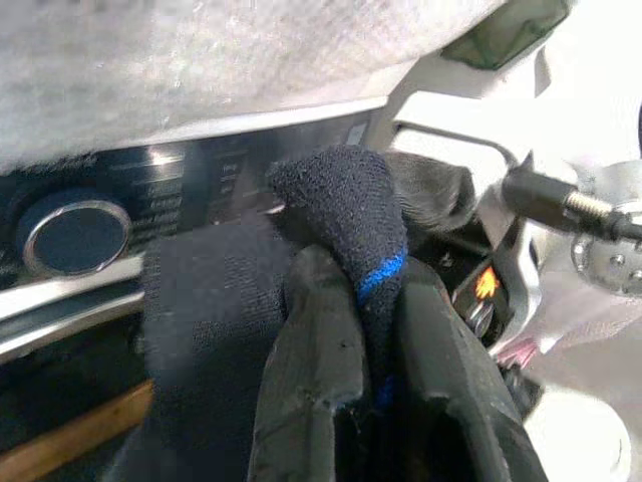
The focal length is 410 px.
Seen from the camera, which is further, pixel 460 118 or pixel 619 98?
pixel 619 98

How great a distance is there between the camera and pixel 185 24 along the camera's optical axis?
0.375ft

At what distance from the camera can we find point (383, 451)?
6.1 centimetres

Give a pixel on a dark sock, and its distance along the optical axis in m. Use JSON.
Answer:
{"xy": [340, 201], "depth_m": 0.079}

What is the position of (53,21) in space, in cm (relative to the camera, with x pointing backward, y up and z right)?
(-9.3, 5.0, -6.2)

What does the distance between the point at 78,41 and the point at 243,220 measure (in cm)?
6.0

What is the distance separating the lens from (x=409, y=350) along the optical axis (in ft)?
0.20

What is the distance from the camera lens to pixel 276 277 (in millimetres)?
102

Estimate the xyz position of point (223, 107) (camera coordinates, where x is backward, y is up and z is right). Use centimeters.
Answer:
(-16.7, 5.4, -4.1)

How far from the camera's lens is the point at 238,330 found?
0.320 ft

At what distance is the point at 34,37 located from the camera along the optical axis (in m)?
0.10

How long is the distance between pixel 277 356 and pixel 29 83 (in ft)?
0.33

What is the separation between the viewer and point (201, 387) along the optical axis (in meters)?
0.10

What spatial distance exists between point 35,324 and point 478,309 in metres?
0.25

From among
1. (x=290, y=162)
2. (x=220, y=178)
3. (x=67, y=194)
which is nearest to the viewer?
(x=290, y=162)

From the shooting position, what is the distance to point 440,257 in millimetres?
135

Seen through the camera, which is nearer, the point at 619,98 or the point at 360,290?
the point at 360,290

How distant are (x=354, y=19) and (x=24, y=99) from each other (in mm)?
116
